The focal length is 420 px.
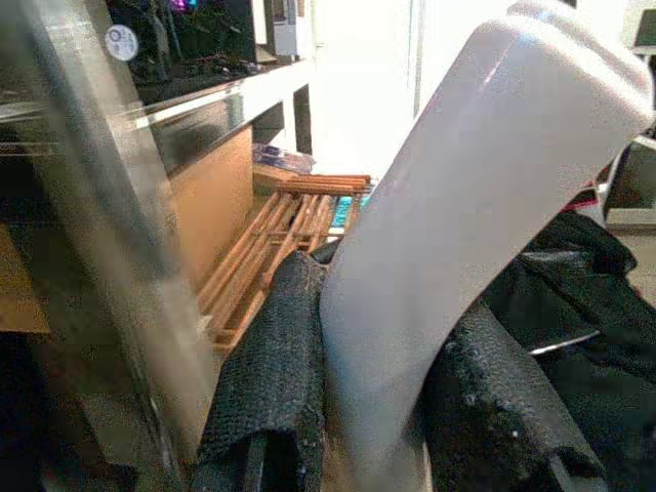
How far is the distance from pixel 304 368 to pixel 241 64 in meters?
0.87

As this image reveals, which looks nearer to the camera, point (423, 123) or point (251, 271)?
point (423, 123)

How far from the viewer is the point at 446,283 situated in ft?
0.20

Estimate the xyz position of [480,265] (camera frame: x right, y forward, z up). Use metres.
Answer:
(0.023, 0.061, -0.004)

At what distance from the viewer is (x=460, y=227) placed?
0.06 meters

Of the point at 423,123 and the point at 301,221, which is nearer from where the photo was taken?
the point at 423,123

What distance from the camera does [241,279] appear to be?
60.3cm

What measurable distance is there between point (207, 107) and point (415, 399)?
0.57 m

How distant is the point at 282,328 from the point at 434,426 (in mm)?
31

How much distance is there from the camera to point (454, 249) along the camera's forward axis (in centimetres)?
6.1

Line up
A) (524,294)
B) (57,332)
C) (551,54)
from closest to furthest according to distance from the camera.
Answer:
(551,54) → (57,332) → (524,294)

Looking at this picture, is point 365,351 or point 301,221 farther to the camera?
point 301,221

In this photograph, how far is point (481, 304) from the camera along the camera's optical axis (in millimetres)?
72

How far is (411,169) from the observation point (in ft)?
0.21

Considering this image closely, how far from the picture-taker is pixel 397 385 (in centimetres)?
6.8

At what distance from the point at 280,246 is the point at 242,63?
40.4 centimetres

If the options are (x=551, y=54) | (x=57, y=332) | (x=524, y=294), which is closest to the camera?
(x=551, y=54)

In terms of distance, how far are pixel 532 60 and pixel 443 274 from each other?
33mm

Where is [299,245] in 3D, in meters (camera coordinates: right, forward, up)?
(-0.043, 0.702, -0.006)

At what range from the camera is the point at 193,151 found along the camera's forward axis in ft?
1.73

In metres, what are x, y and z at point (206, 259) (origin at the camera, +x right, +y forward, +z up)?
(-0.171, 0.592, -0.026)

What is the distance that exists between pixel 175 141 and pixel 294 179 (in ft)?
1.44

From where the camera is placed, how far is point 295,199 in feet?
2.89
